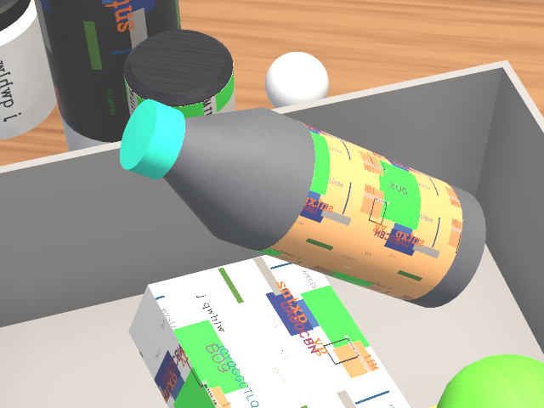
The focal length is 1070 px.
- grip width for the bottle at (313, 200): 58 mm.
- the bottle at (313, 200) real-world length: 172 mm.
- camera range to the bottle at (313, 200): 442 mm.
